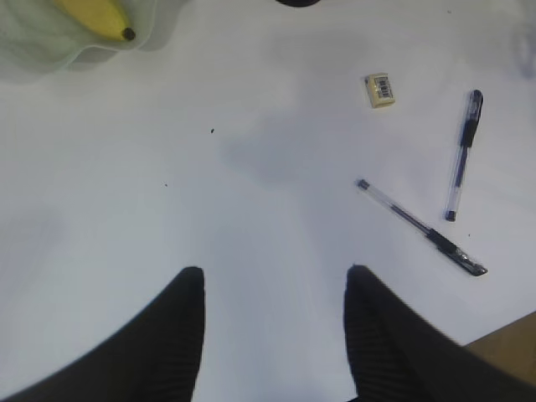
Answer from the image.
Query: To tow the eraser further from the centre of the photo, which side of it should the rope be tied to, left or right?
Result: right
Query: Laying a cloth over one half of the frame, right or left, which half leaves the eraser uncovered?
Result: left
